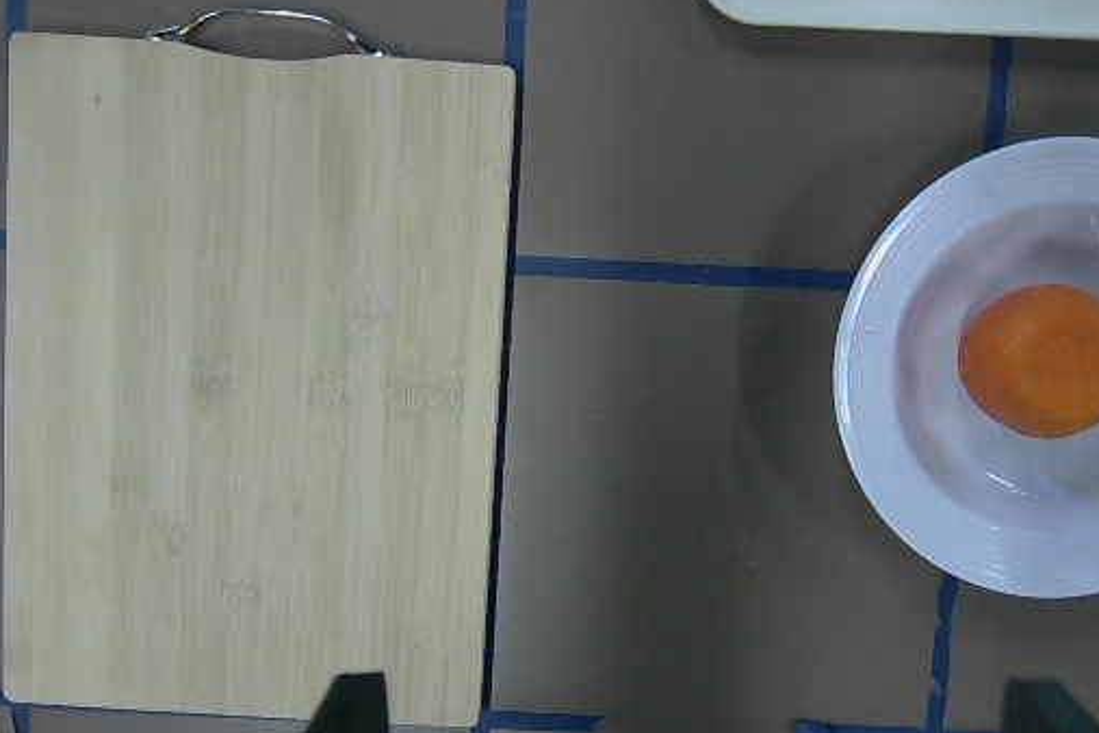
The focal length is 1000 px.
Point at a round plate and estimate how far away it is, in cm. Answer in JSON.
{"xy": [1095, 510], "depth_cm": 51.0}
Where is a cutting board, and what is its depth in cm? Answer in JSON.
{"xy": [256, 246], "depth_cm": 49.0}
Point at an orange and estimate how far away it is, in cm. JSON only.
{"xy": [1048, 361], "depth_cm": 44.9}
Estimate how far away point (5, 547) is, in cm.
50.5
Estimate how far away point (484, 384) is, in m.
0.500
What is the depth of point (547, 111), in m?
0.498
